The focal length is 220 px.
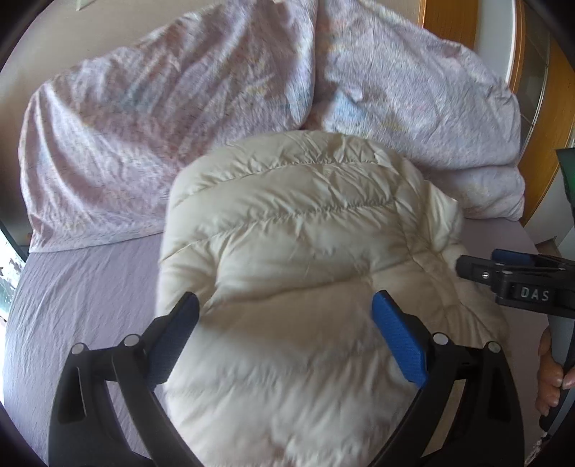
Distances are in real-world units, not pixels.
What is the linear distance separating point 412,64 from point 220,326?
357 mm

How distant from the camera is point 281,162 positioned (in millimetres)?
149

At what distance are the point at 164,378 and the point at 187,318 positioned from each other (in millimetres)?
35

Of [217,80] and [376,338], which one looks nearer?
[376,338]

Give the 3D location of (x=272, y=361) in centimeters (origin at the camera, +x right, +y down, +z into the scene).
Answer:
(-0.6, 6.0, 9.3)

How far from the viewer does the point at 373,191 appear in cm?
14.5

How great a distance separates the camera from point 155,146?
0.202 metres

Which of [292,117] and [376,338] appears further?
[292,117]

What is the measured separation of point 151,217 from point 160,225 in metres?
0.015

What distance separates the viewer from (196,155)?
221mm

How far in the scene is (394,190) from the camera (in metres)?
0.152

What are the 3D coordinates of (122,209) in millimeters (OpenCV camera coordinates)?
(-224, -34, 239)

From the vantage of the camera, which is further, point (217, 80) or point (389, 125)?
point (389, 125)

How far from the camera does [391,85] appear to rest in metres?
0.225

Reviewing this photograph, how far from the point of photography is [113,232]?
247mm

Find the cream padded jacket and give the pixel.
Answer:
(298, 230)

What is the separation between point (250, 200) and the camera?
133 mm

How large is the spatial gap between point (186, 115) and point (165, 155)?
0.052 metres
